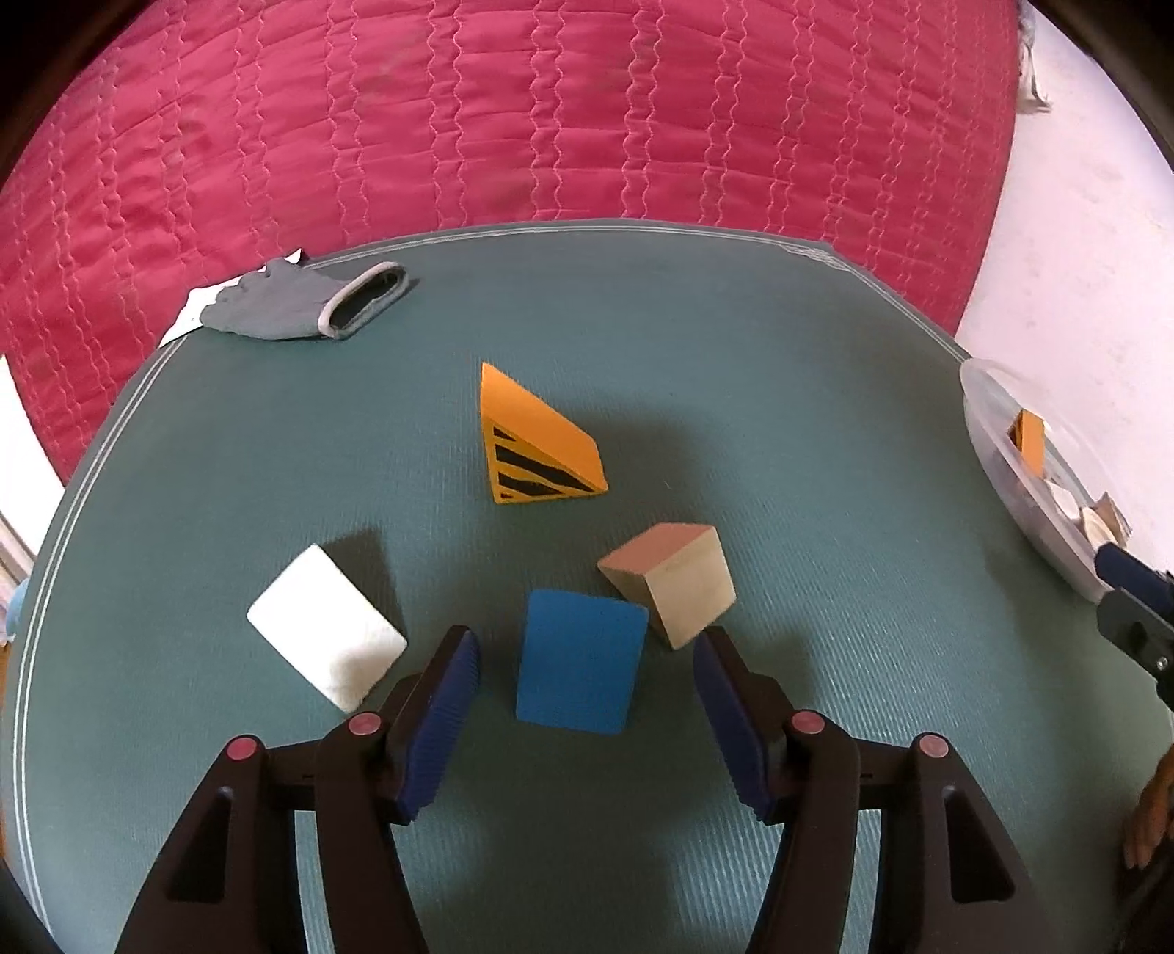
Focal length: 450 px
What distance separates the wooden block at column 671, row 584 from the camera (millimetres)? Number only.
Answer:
125
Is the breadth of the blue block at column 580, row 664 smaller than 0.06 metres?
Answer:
yep
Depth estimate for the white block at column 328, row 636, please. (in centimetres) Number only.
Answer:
10.7
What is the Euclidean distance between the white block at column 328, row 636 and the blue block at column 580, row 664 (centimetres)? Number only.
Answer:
7.0
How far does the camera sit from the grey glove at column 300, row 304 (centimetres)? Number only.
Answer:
23.3
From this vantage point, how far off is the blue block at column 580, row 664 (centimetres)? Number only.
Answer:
10.9
